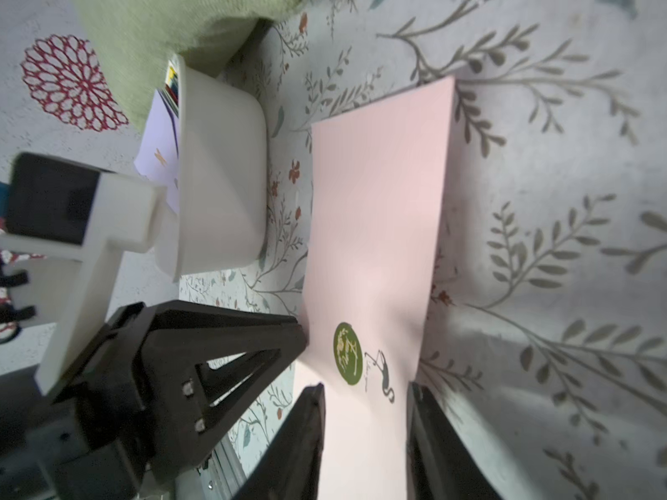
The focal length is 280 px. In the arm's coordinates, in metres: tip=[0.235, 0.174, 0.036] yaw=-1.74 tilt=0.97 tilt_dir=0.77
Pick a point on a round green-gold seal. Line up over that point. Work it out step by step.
Round green-gold seal: pixel (348, 353)
Where the gripper would land: (416, 383)
Error right in the picture ≈ -0.046 m
Error up in the picture ≈ 0.000 m
Picture right, in the arm's axes = (cos(yaw), sin(yaw)) = (cos(-1.74), sin(-1.74)) = (-0.168, -0.986)
Picture up, in the arm's axes = (-sin(yaw), cos(yaw)) = (0.986, -0.168)
Move = error right × picture right + error up × picture up = -0.046 × (-0.168, -0.986) + 0.000 × (0.986, -0.168) = (0.008, 0.045) m
New position = tip + move = (0.235, 0.174) + (0.008, 0.045) = (0.243, 0.219) m
Distance to move = √(0.008² + 0.045²) = 0.046 m
Lined up already (within 0.02 m)? 0.046 ≥ 0.02, so no
